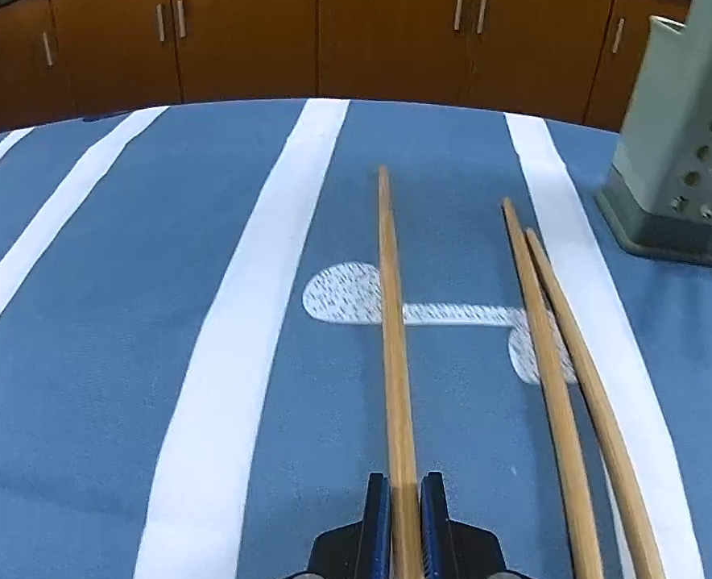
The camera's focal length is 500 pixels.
> What's the distance from my viewpoint to the tabletop at column 85, row 406, in cm? Tell me briefly.
The camera is 14.3 cm from the tabletop at column 85, row 406.
> What distance separates the spot at column 558, row 489 from the camera, in cm? Tell me briefly.
The depth is 12.3 cm.
> Please tell me the depth of the spot at column 283, row 343 as seen from the camera. Answer in cm. Tell me briefly.
Roughly 16.3 cm.
> Estimate the true distance between the tabletop at column 85, row 406 and the spot at column 129, row 327. Answer in cm. Tell me briefly.
Roughly 3.5 cm.
> Which of the spot at column 703, row 228 and the spot at column 571, row 342 is at the greater distance from the camera? Tell me briefly.
Farther: the spot at column 703, row 228
> Could you estimate how far the spot at column 371, row 387 is from the camera, in cm? Tell me briefly.
Roughly 15.0 cm from the viewpoint.
> How much is the distance from the spot at column 283, row 343 to the spot at column 558, row 489, in cm? Tell me briefly.
~9.8 cm
